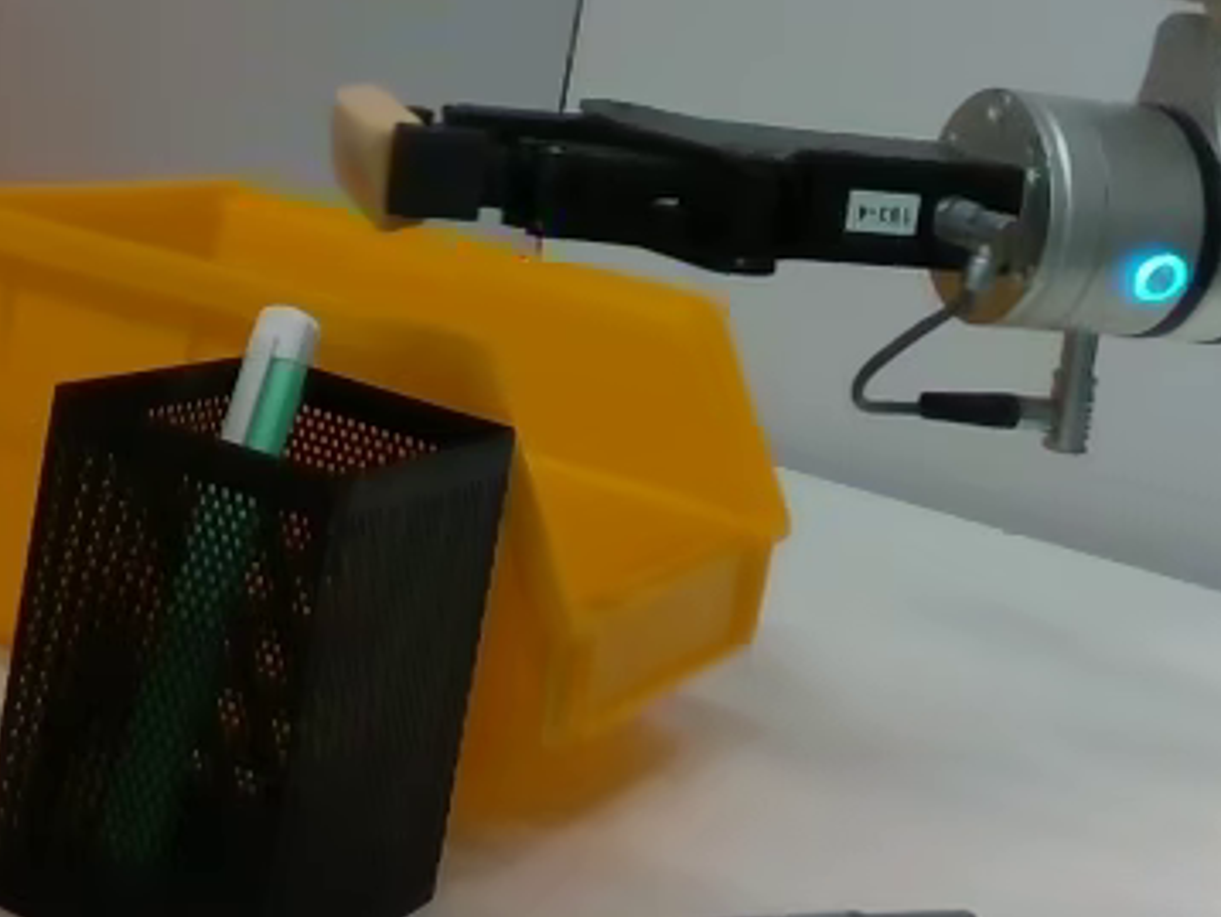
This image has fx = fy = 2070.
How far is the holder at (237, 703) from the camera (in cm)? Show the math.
Actual span ≈ 9.9 cm
Opposite edges: (19, 604), (472, 687)
Span in pixels = sqrt((472 - 19)^2 + (687 - 604)^2) = 461 px
Depth = focal length * actual span / span in pixels = 2070 * 9.9 / 461 = 44.5 cm
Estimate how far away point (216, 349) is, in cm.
53.6
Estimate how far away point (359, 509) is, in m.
0.406
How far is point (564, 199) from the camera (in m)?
0.489
